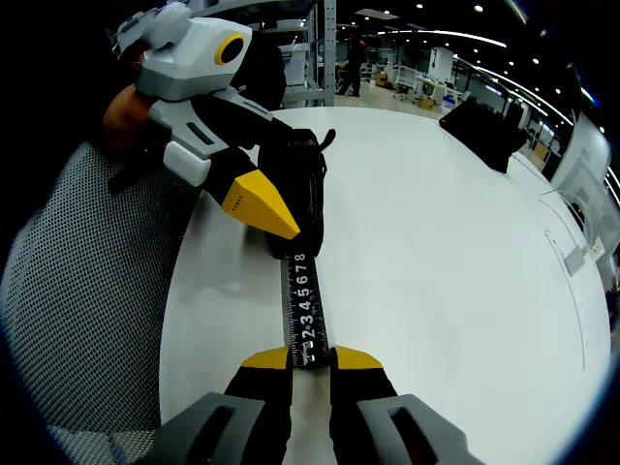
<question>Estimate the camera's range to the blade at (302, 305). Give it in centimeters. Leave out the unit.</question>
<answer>12.5</answer>
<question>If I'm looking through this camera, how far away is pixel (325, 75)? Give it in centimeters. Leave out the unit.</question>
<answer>67.6</answer>
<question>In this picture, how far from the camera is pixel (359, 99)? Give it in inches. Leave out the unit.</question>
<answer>109.4</answer>
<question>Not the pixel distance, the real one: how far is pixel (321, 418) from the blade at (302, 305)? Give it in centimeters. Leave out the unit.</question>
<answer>7.7</answer>
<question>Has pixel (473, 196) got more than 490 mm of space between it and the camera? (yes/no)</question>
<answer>no</answer>
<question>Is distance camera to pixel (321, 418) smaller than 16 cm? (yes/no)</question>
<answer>yes</answer>
